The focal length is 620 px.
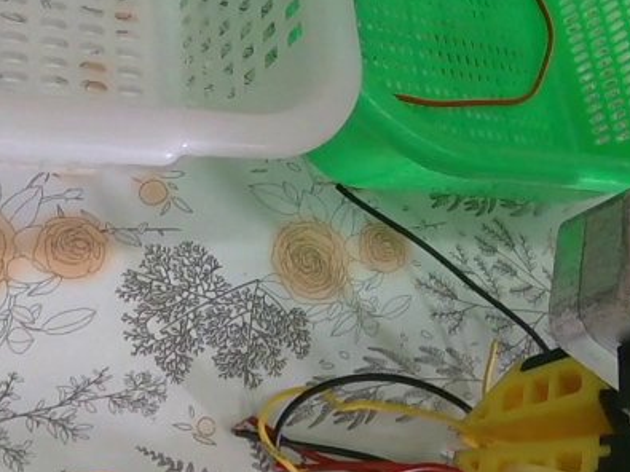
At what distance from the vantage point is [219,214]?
280 mm

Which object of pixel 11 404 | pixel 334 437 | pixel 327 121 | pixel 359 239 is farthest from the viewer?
pixel 359 239

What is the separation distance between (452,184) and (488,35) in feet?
0.518

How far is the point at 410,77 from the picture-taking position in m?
0.358

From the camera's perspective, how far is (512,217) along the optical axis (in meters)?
0.361

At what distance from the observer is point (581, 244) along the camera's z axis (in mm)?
156

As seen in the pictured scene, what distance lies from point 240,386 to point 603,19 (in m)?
0.321

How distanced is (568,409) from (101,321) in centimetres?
17.3

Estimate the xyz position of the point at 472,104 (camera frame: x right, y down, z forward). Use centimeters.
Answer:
(9.2, -7.6, 36.9)

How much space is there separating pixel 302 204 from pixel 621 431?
169mm

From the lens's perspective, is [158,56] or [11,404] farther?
[158,56]

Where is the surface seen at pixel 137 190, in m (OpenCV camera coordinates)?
(-0.076, -0.019, 0.267)

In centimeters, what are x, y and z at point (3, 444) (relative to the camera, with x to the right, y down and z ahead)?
(-11.0, 7.4, 21.2)

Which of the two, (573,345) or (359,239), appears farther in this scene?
(359,239)

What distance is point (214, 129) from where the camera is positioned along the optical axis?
0.557 ft

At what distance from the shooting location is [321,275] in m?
0.292

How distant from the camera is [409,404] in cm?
28.8

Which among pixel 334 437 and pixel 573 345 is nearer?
pixel 573 345

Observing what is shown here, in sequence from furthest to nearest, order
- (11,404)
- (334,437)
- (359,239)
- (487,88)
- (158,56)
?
(487,88)
(359,239)
(158,56)
(334,437)
(11,404)

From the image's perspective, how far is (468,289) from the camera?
1.073 ft

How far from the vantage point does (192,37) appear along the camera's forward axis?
27.4 centimetres
